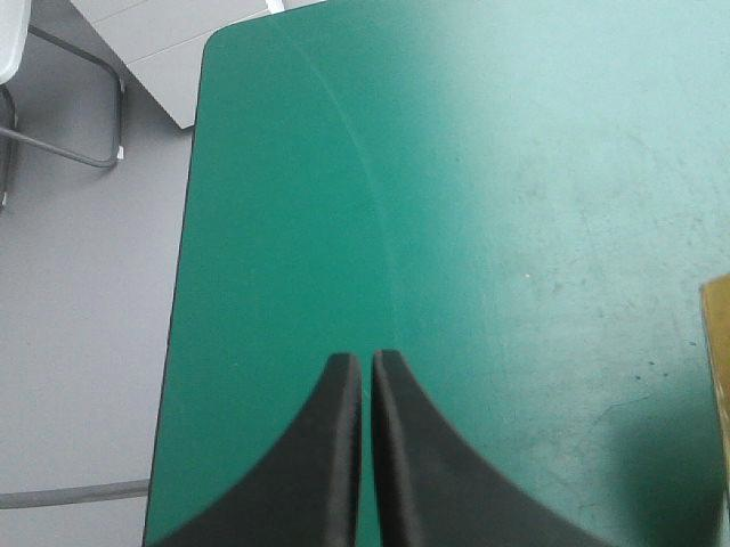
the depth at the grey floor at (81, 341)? Roughly 146 cm.
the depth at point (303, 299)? Roughly 45 cm.
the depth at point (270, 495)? Roughly 7 cm.
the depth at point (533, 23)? Roughly 51 cm.
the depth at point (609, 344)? Roughly 38 cm.
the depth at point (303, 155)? Roughly 51 cm.
